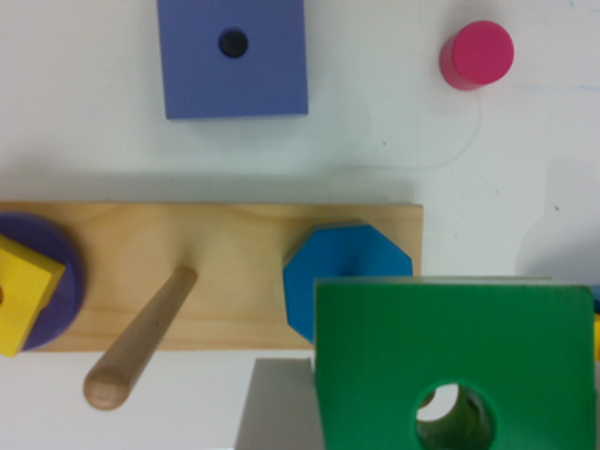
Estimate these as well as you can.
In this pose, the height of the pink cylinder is 25 mm.
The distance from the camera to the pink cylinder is 324 mm.
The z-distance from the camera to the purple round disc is 312 mm.
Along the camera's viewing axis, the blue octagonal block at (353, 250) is 305 mm out.
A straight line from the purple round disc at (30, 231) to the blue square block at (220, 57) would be 139 mm long.
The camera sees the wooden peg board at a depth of 338 mm.
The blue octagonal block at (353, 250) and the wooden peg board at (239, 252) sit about 72 mm from each other.
